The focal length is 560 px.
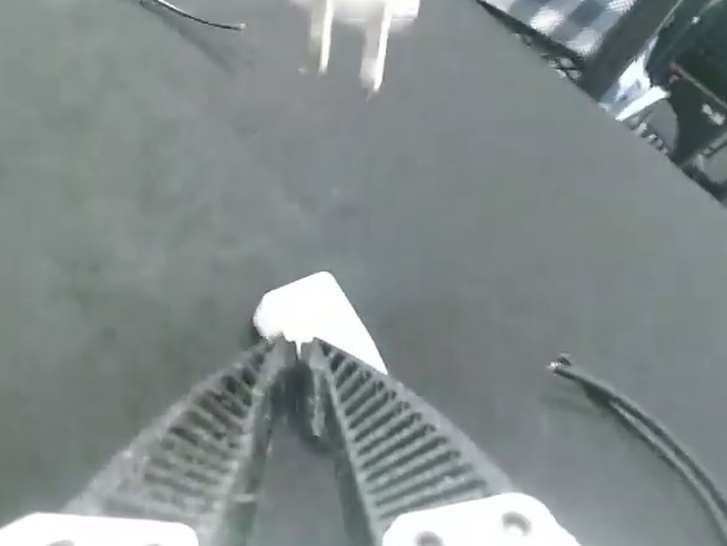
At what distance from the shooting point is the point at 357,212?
27.7 centimetres

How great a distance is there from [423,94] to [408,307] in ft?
0.56

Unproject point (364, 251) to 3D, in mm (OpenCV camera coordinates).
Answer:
(0, -10, 263)

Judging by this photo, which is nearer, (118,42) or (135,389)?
(135,389)

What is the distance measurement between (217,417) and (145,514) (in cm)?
2.5

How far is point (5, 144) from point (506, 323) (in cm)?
23.1

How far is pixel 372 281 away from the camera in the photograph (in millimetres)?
254

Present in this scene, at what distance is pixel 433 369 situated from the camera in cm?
23.8

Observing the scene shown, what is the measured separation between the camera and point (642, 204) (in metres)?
0.38

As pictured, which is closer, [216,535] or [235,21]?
[216,535]

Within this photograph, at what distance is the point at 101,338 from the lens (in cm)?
19.5

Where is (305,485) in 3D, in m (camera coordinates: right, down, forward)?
(-0.019, 0.072, 0.190)

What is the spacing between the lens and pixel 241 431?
99 mm

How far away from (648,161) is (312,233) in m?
0.28

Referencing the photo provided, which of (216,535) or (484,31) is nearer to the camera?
(216,535)

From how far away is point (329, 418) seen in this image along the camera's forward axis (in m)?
0.12

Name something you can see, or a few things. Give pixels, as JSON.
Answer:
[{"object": "socket", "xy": [314, 312]}, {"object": "held plug", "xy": [355, 6]}]

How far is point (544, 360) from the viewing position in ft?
0.86
